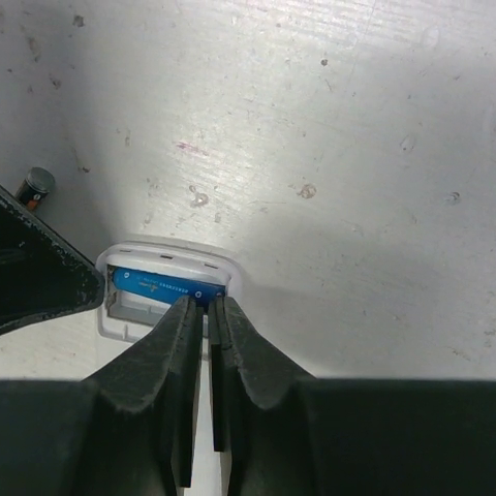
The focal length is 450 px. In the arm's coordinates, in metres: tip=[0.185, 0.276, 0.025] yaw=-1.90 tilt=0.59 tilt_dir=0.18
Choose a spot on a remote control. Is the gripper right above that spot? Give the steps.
Remote control: at (165, 253)
Spot straight below the gripper: (212, 290)
Offset right in the picture ≈ -0.020 m
Offset up in the picture ≈ 0.009 m
Picture right, in the arm's axes = (cos(yaw), sin(yaw)) = (cos(-1.90), sin(-1.90)) = (-0.323, -0.946)
Picture up, in the arm's axes = (-sin(yaw), cos(yaw)) = (0.946, -0.323)
Move = offset right × picture right + offset up × picture up = -0.020 × (-0.323, -0.946) + 0.009 × (0.946, -0.323) = (0.015, 0.016) m
Goal = tip + move = (0.185, 0.276) + (0.015, 0.016) = (0.200, 0.292) m
Distance to move = √(0.015² + 0.016²) = 0.022 m
Lined up (within 0.02 m)? 0.022 ≥ 0.02, so no
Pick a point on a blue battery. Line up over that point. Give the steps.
Blue battery: at (162, 286)
Spot straight below the gripper: (212, 290)
Offset right in the picture ≈ -0.017 m
Offset up in the picture ≈ 0.001 m
Picture right, in the arm's axes = (cos(yaw), sin(yaw)) = (cos(-1.90), sin(-1.90)) = (-0.323, -0.946)
Picture up, in the arm's axes = (-sin(yaw), cos(yaw)) = (0.946, -0.323)
Move = offset right × picture right + offset up × picture up = -0.017 × (-0.323, -0.946) + 0.001 × (0.946, -0.323) = (0.006, 0.016) m
Goal = tip + move = (0.185, 0.276) + (0.006, 0.016) = (0.191, 0.292) m
Distance to move = √(0.006² + 0.016²) = 0.017 m
Lined up to begin with (within 0.02 m)? 0.017 < 0.02, so yes
